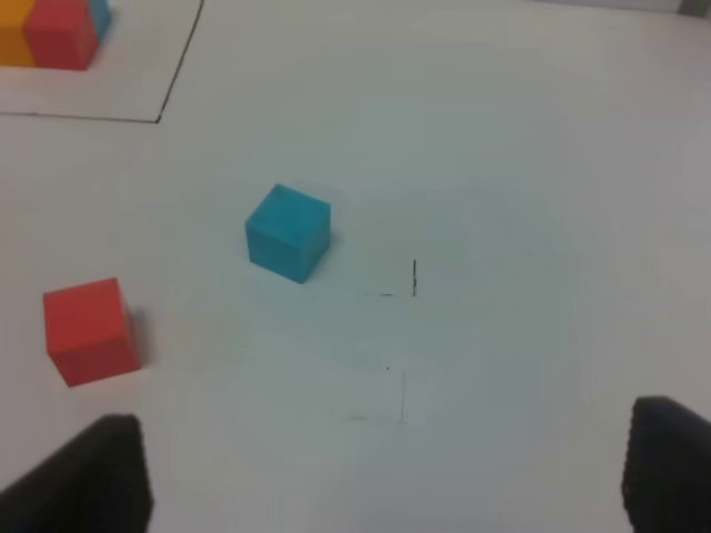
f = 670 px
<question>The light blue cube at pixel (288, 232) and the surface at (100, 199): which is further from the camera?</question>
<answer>surface at (100, 199)</answer>
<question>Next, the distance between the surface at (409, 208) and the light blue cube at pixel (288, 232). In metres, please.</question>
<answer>0.109</answer>
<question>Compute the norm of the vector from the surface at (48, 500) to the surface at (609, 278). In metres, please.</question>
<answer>0.423</answer>
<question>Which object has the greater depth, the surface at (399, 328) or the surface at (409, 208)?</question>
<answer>surface at (409, 208)</answer>
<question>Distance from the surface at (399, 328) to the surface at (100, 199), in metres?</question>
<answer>0.234</answer>
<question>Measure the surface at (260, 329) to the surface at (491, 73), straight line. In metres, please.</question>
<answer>0.327</answer>
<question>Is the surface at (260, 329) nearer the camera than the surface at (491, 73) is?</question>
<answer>Yes.</answer>
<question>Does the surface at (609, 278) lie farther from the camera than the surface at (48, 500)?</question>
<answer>Yes.</answer>
